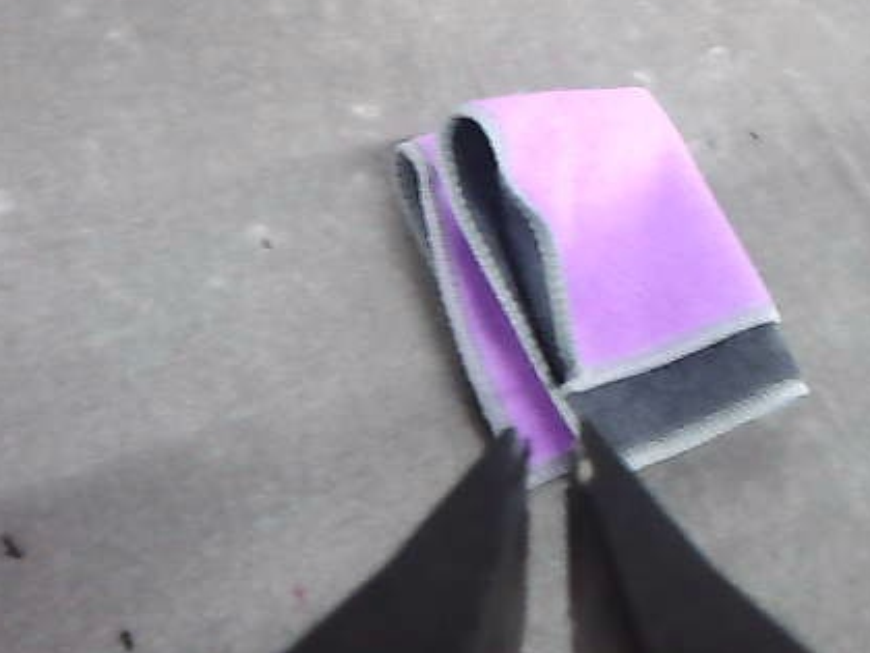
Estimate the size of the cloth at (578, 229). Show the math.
True span ≈ 13.8 cm
Endpoints: (526, 94), (666, 456)
Span in the image = √((666 - 526)² + (456 - 94)²) = 388 px
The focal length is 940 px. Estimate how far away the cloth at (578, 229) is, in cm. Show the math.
Distance from the camera = focal length · true span / span in the image = 940 · 13.8 / 388 = 33.4 cm
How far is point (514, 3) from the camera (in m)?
0.413
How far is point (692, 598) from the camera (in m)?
0.084
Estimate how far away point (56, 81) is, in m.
0.323
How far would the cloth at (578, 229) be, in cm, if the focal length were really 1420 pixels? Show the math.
Distance from the camera = focal length · true span / span in the image = 1420 · 13.8 / 388 = 50.5 cm
